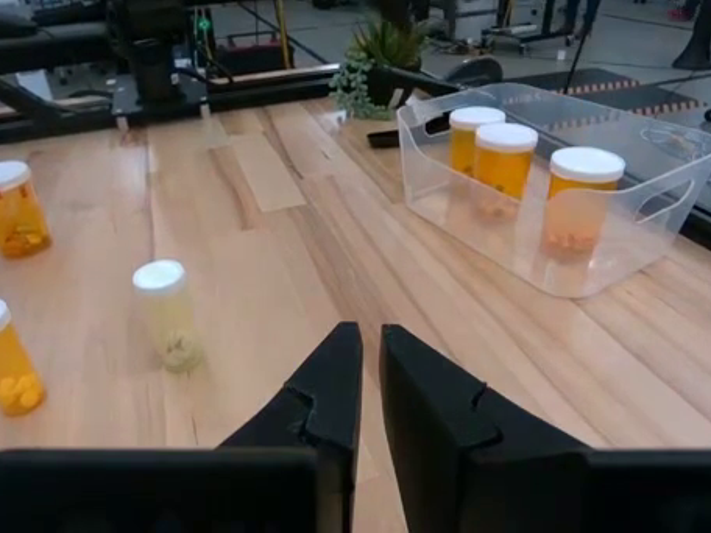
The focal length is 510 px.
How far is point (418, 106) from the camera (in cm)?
45.6
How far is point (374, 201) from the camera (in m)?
0.46
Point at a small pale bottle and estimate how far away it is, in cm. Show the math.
Pixel: (159, 276)
Edge pixels: (146, 322), (192, 310)
Size in pixels = √((192 - 146)² + (322 - 310)²) = 48 px
Physical size ≈ 2.6 cm
Depth = focal length × physical size / size in pixels = 510 × 2.6 / 48 = 27.6 cm
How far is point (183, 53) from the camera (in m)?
0.77
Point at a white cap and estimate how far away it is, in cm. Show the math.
Pixel: (591, 165)
Edge pixels: (551, 165), (624, 165)
Size in pixels = 624 - 551 = 73 px
Physical size ≈ 4.6 cm
Depth = focal length × physical size / size in pixels = 510 × 4.6 / 73 = 32.1 cm
